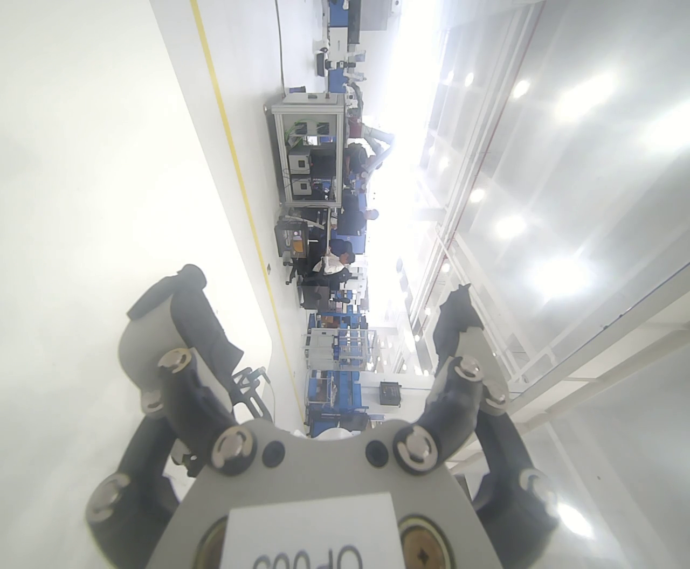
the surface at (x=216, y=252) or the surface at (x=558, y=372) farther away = the surface at (x=558, y=372)
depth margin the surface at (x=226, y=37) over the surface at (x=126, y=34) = 159 cm
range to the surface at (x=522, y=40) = 475 cm
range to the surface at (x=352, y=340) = 695 cm
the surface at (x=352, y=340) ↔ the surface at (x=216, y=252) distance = 671 cm
